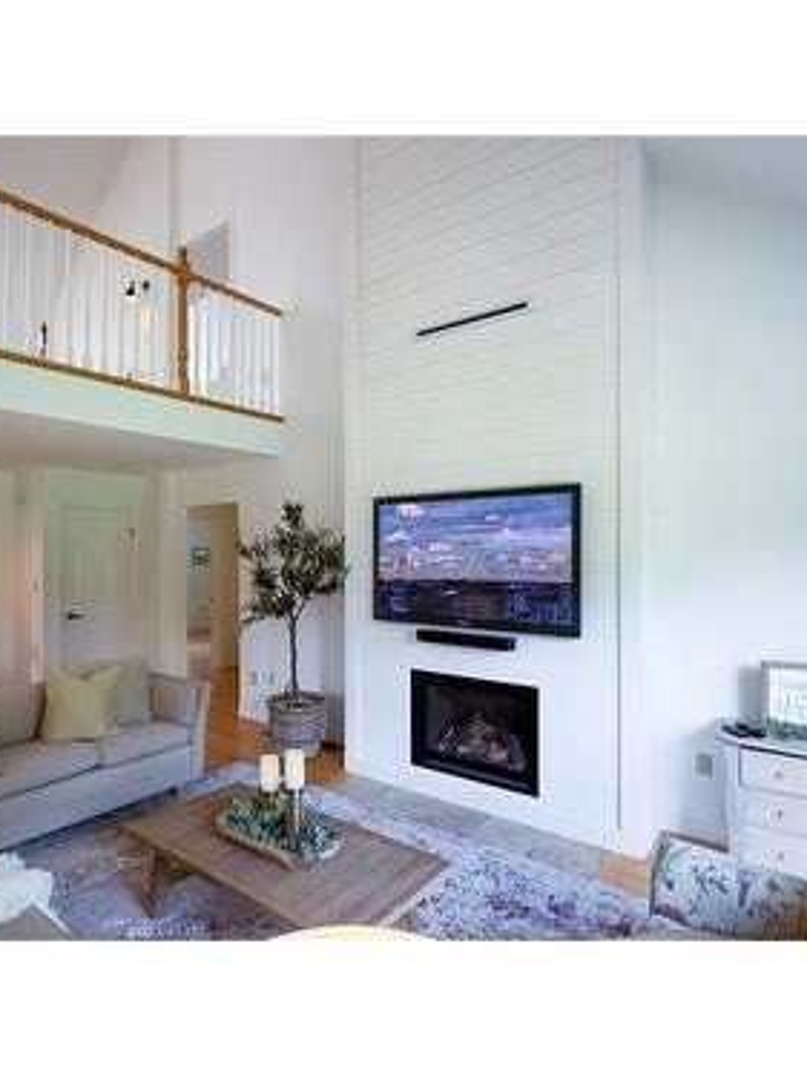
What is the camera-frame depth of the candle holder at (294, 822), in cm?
194.5
